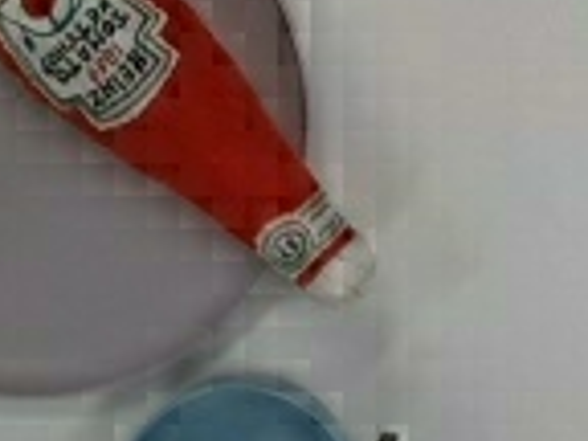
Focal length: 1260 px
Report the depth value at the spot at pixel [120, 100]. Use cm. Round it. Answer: 51 cm.
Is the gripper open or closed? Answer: I can't tell, because the gripper's fingers aren't clearly visible in the photo.
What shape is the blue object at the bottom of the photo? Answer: Round, with a curved edge
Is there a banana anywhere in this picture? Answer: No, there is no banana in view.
